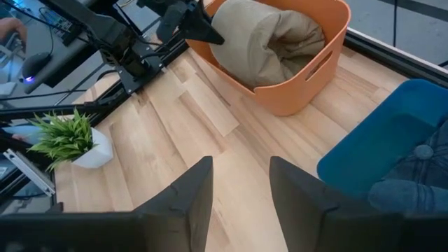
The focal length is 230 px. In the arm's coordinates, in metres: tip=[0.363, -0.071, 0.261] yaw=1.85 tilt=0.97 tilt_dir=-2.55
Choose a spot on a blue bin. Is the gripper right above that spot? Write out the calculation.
Blue bin: at (392, 136)
Going straight down, the gripper lands at: (308, 231)
Gap right in the picture ≈ 0.141 m
Gap up in the picture ≈ 0.119 m
Picture right, in the arm's axes = (cos(yaw), sin(yaw)) = (cos(1.85), sin(1.85)) = (-0.276, 0.961)
Picture up, in the arm's axes = (-sin(yaw), cos(yaw)) = (-0.961, -0.276)
Move = gap right × picture right + gap up × picture up = 0.141 × (-0.276, 0.961) + 0.119 × (-0.961, -0.276) = (-0.153, 0.103) m
Target = tip + move = (0.363, -0.071) + (-0.153, 0.103) = (0.210, 0.032) m
Distance to move = √((-0.153)² + 0.103²) = 0.184 m
Lined up (within 0.02 m)? 0.184 ≥ 0.02, so no
